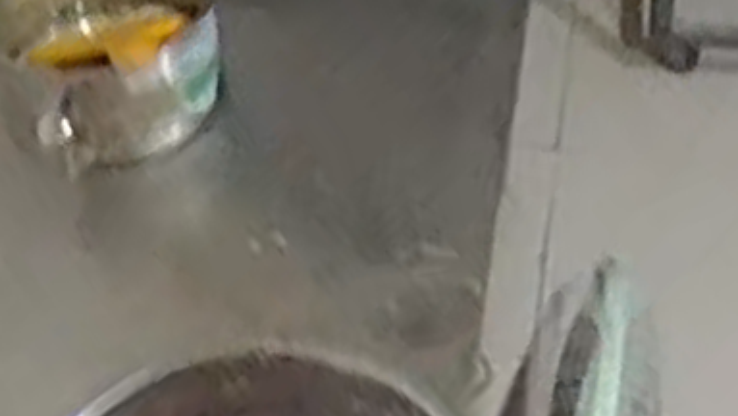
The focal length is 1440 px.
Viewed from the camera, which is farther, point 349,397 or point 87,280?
point 87,280

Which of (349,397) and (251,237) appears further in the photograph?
(251,237)

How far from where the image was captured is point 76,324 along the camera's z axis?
723 millimetres

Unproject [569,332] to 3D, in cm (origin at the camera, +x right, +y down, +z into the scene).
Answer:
(14.0, 8.7, 100.9)

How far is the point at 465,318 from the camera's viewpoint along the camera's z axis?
740mm

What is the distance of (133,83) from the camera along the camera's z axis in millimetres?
772

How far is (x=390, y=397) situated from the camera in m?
0.636

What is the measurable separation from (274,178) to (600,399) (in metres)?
0.264

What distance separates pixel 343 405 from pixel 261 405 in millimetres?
38

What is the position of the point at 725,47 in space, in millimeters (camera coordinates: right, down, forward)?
(420, -189, 1681)

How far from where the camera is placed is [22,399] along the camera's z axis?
0.684 metres

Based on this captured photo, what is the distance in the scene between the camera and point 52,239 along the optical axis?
77.0 cm

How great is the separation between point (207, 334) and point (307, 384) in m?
0.084

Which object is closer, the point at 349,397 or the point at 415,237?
the point at 349,397

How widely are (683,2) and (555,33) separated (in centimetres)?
16.1

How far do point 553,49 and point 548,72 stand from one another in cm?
3.0

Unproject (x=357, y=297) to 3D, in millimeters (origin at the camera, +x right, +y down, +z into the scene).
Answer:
(-6, 46, 749)

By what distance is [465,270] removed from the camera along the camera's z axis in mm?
753

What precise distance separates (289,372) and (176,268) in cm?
13.6

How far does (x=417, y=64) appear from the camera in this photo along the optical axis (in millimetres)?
934

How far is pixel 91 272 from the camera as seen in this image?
0.752 m
